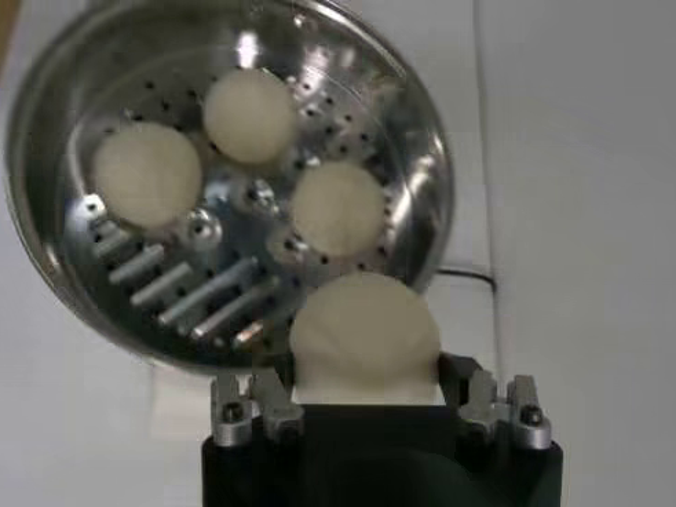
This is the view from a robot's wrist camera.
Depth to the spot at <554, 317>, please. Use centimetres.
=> 46.4
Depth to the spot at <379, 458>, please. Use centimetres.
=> 13.4
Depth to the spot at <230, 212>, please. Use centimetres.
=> 36.7
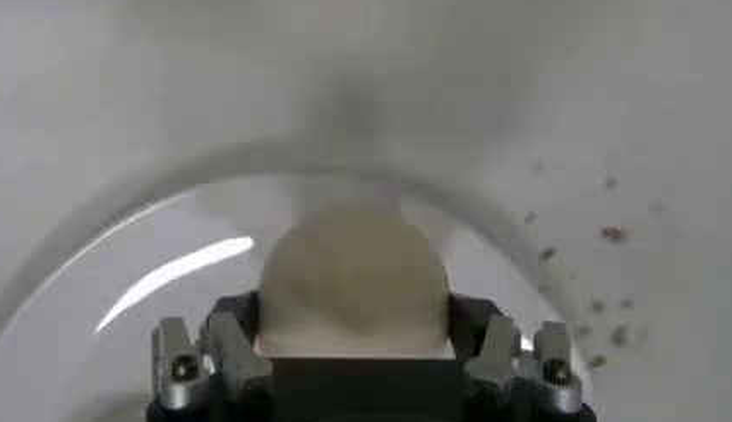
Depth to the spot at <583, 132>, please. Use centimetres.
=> 35.4
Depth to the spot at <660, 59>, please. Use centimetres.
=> 36.6
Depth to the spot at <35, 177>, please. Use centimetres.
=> 29.4
